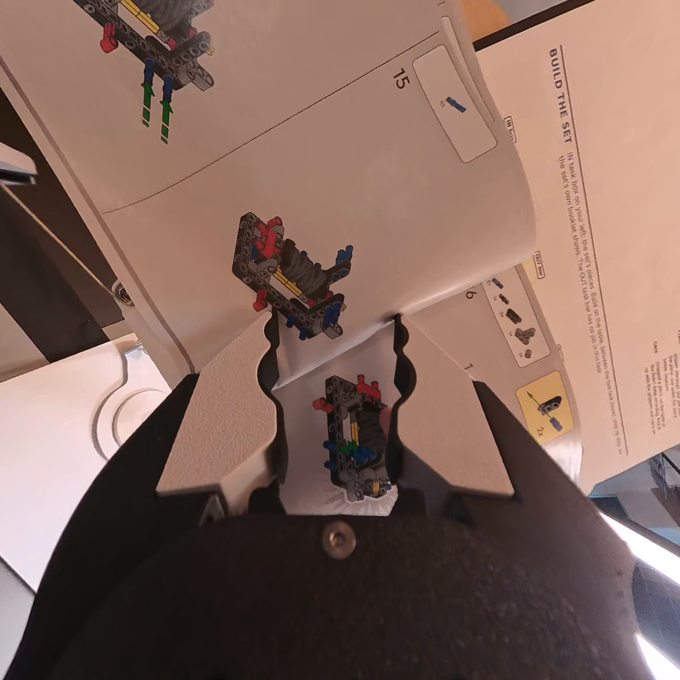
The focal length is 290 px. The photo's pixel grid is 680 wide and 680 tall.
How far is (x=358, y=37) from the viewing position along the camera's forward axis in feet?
0.408

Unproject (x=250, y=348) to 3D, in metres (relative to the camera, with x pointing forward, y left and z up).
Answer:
(0.104, 0.032, -0.003)

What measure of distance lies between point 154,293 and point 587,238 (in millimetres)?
233

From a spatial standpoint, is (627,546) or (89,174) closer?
(89,174)

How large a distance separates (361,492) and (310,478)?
0.032m

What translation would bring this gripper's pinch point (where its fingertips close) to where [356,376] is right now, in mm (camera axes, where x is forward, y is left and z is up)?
(4, -9, -34)

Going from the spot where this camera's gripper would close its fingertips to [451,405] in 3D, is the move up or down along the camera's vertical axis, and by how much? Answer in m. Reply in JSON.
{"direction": "down", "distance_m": 0.033}

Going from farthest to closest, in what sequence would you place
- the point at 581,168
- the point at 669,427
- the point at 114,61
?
the point at 669,427, the point at 581,168, the point at 114,61

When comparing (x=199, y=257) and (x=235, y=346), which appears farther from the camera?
(x=199, y=257)

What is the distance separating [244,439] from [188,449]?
0.043ft

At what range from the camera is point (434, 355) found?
0.334ft

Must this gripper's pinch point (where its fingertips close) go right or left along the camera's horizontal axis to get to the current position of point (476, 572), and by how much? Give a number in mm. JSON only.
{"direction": "right", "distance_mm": 22}

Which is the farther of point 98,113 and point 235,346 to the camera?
point 98,113

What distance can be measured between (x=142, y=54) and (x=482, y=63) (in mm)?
157

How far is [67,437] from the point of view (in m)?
0.224

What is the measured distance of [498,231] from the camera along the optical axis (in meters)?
0.137

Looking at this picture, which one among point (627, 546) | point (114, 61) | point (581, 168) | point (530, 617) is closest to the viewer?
point (530, 617)

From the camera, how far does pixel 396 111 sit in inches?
5.07

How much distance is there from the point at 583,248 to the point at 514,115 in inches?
3.24

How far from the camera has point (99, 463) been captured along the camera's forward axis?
0.237m

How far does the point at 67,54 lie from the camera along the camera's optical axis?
0.418 ft

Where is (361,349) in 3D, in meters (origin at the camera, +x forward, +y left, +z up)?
(0.153, -0.011, -0.005)

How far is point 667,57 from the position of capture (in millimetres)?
147

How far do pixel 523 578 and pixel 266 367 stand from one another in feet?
0.270

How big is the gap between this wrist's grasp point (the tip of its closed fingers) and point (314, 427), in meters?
0.065

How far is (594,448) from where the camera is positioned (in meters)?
0.198

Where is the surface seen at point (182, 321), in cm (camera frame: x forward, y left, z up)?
(13.8, 7.6, 0.9)
